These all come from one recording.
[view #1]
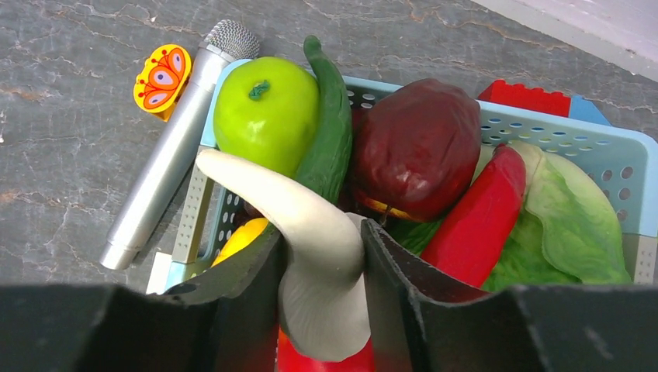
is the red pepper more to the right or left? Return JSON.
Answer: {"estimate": "right"}
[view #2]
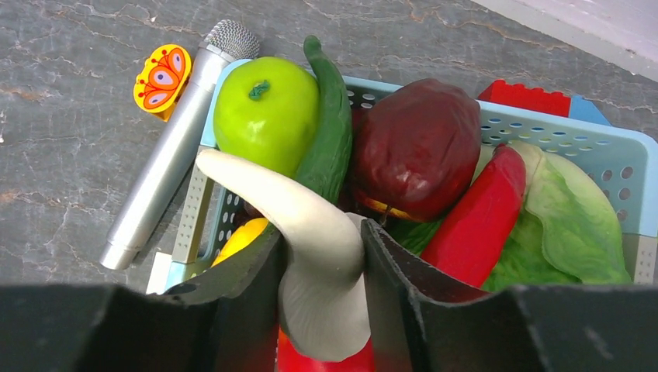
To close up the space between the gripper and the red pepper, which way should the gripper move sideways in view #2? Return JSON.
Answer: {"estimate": "right"}
